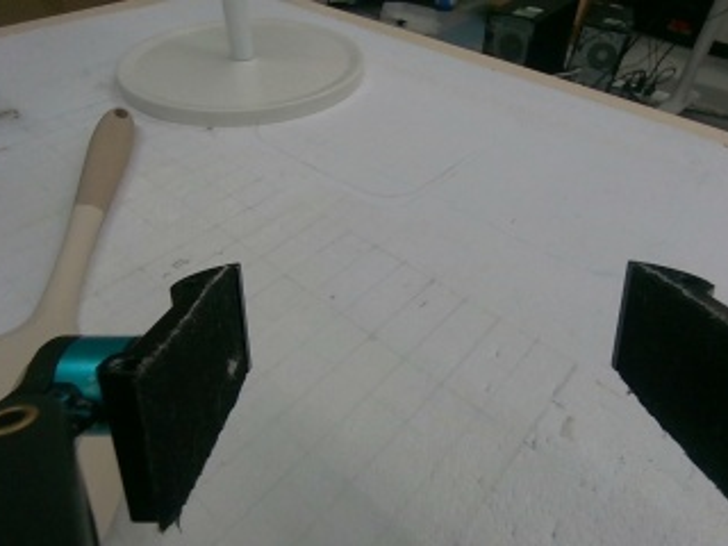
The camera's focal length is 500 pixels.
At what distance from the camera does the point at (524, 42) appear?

Approx. 1.542 meters.

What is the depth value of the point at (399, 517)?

Approx. 0.167 meters.

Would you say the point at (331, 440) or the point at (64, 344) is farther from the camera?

The point at (331, 440).

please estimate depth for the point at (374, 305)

Approx. 0.238 meters.

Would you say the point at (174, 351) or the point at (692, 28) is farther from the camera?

The point at (692, 28).

